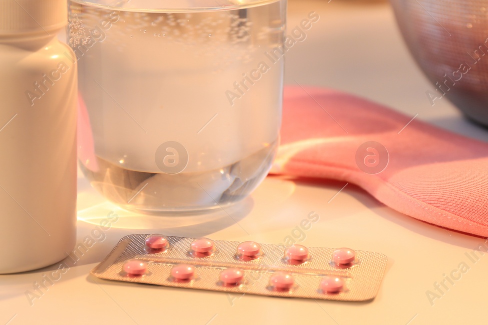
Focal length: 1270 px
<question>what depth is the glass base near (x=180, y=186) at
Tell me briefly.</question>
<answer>Somewhere near 44.7 cm.</answer>
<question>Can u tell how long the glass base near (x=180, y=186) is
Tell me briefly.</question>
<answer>6.1 cm, roughly.</answer>
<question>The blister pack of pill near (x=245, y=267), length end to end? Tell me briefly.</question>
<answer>Maybe 9.4 cm.</answer>
